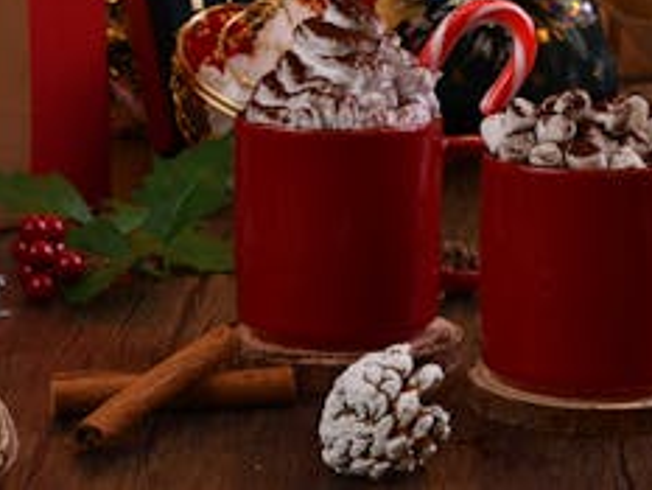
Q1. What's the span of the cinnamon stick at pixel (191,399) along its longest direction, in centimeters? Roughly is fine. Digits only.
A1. 9

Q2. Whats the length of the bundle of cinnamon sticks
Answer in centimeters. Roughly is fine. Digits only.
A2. 9

